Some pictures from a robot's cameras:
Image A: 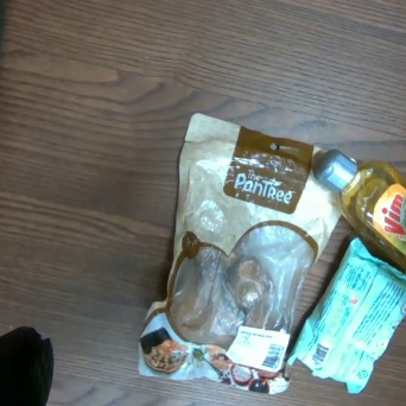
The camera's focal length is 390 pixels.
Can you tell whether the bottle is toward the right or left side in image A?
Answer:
right
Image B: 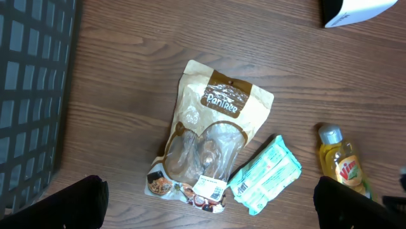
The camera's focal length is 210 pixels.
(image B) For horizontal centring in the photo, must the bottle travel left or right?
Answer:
left
